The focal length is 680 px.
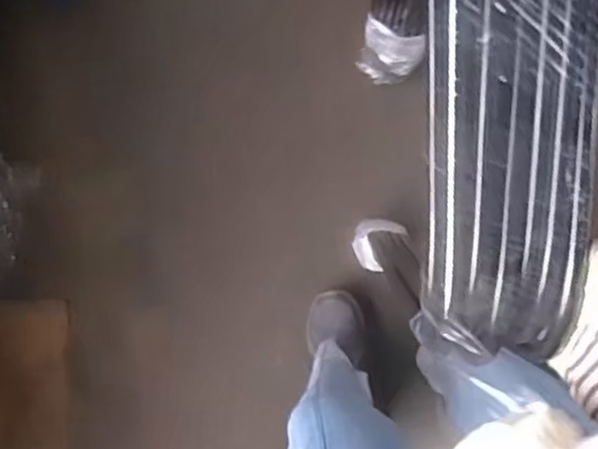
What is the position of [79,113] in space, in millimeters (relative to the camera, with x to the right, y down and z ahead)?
(-405, -201, 1216)

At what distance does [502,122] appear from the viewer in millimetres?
325

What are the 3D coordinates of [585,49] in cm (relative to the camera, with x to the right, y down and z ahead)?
(12.3, -7.6, 32.3)

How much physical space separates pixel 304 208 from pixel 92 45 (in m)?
0.489

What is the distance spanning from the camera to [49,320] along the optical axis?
1.222 metres

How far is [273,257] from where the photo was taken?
4.124 ft

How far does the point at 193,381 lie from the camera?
50.03 inches

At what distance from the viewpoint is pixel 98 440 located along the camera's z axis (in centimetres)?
122.8

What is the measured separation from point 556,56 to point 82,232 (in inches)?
41.23

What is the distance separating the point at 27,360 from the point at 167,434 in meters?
0.297

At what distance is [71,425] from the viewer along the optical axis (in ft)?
3.992

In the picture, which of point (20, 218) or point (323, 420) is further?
point (20, 218)

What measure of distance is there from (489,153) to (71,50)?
3.504 feet

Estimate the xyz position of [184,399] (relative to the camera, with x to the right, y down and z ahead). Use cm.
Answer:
(-22.0, 33.2, 126.6)

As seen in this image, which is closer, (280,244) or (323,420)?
(323,420)

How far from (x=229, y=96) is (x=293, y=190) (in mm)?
214

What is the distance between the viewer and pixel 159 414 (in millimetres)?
1256

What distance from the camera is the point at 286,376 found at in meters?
1.252

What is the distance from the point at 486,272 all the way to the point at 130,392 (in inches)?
41.20

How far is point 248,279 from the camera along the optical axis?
126.6 centimetres
